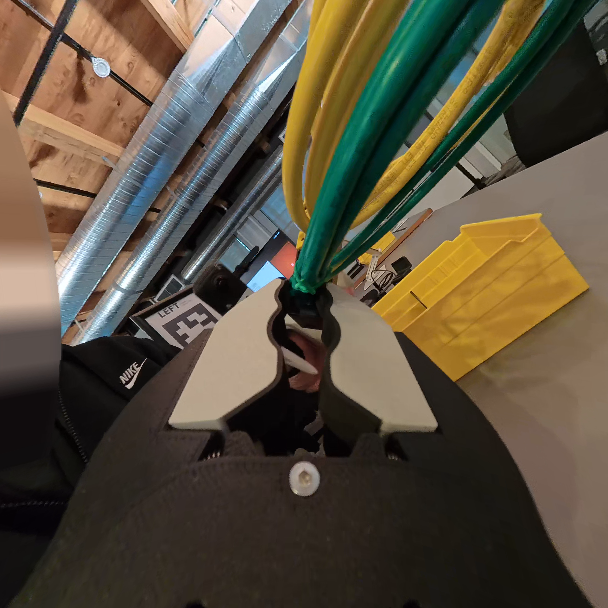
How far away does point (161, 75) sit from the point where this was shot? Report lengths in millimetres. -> 2567 mm.
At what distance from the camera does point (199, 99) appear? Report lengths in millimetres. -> 2336 mm.
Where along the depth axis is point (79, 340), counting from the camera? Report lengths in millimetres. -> 3828 mm.
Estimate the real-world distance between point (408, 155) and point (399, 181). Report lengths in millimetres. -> 11 mm.
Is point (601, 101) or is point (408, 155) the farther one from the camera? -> Point (601, 101).
